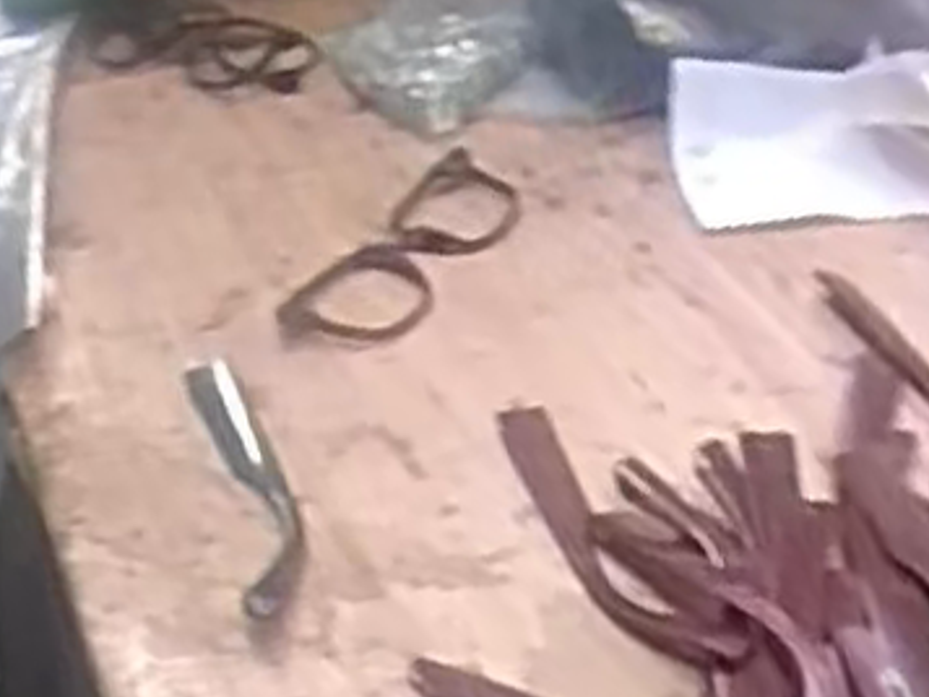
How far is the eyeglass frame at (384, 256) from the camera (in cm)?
76.8
